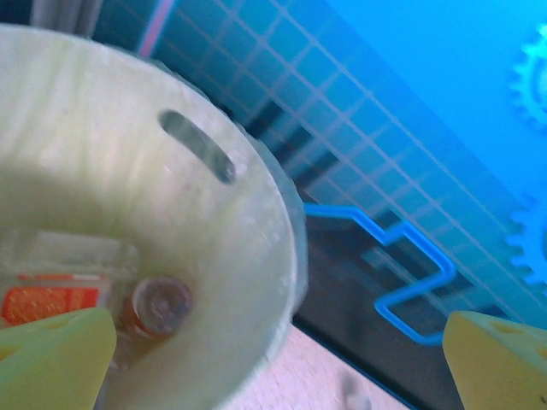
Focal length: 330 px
Prompt: How big is the gap between the gripper tips and the bin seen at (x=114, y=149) in centimetres? Leave out the unit.
Response: 28.8

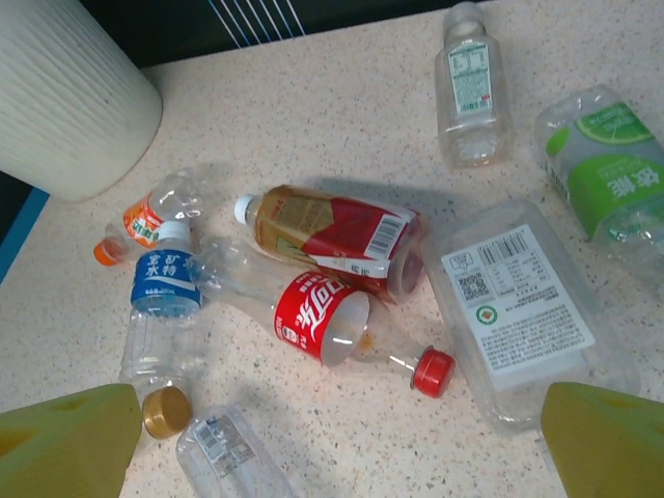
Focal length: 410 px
Prompt: How big is the gap between the gripper tips and the red-labelled bottle seen at (x=339, y=324) in centimetres? Leave out the unit.
Response: 18.9

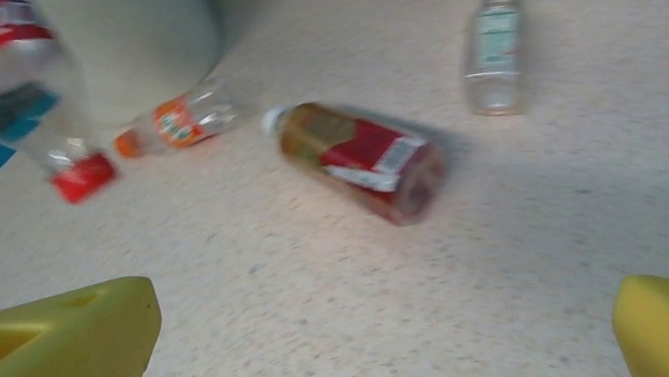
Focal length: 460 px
Prompt: How big is the gap between the gripper tips and the red label seen at (x=21, y=24) in centimetres? Leave out the unit.
Response: 24.6

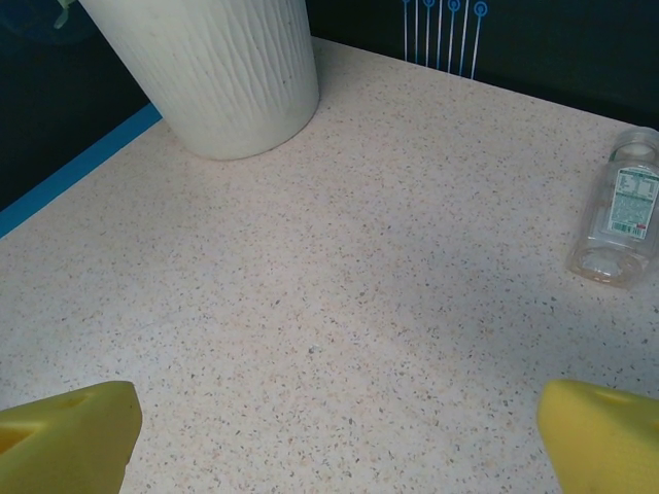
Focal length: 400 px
Prompt: How big is the gap between the gripper tips and the bottle in centimetres? Leave out the unit.
Response: 31.9

